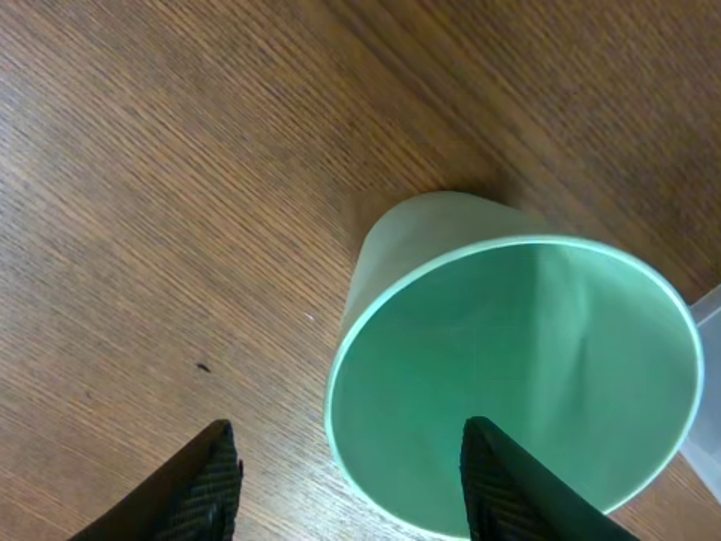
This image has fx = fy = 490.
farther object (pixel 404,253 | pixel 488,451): Pixel 404,253.
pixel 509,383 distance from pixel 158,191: 133 mm.
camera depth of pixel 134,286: 177 mm.
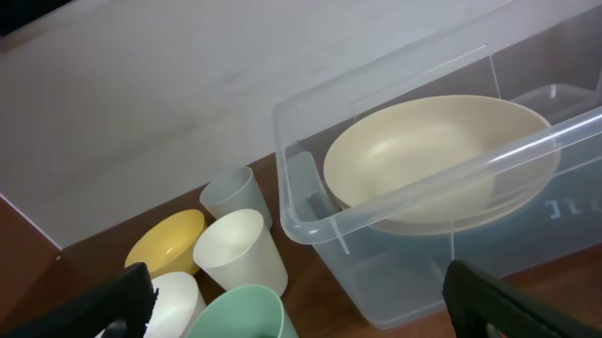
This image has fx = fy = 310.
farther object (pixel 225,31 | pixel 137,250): Pixel 225,31.
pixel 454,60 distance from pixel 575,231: 257 mm.
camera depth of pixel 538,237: 207 mm.
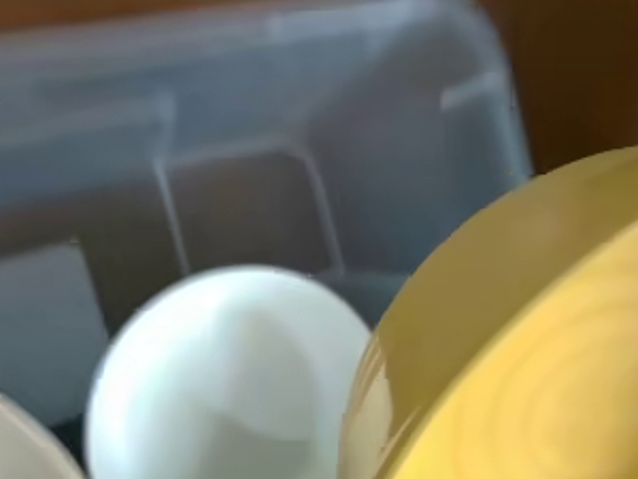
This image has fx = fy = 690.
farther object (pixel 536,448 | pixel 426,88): Pixel 426,88.
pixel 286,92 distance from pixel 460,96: 67 mm.
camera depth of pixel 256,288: 269 mm.
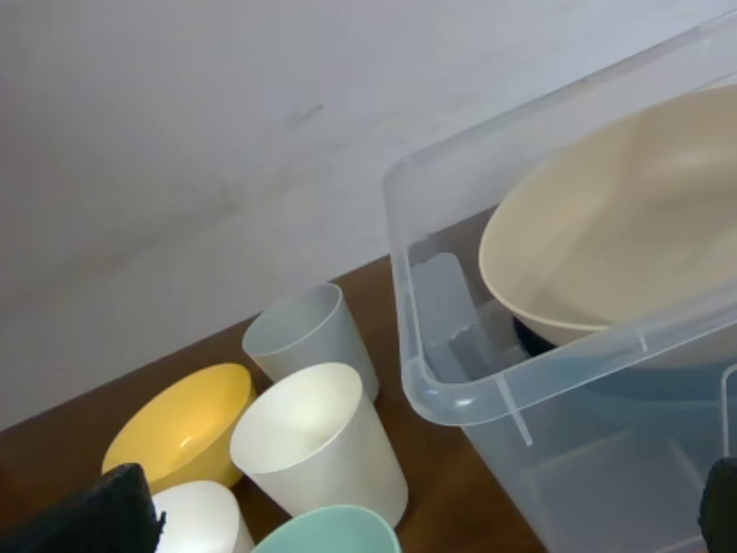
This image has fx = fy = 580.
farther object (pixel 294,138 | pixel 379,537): Pixel 294,138.
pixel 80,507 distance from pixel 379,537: 161 mm.
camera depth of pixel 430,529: 296 mm.
